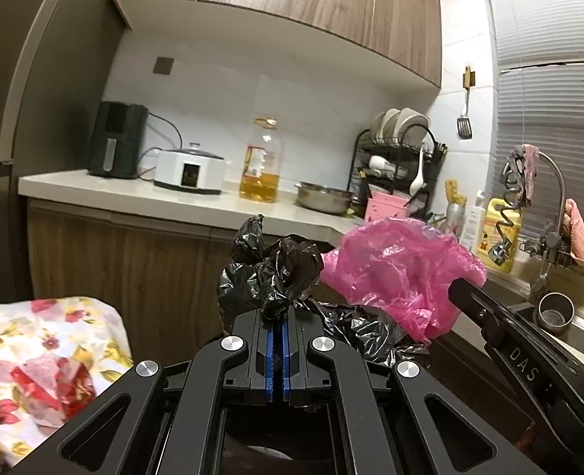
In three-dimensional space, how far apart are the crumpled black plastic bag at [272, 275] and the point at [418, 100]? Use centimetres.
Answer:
about 148.4 centimetres
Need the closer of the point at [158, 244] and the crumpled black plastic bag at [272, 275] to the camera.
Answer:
the crumpled black plastic bag at [272, 275]
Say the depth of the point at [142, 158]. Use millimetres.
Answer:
about 1003 millimetres
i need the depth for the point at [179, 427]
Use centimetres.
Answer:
about 4.8 centimetres
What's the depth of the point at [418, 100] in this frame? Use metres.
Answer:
about 1.211 metres
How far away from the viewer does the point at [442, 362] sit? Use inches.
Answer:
about 14.6 inches
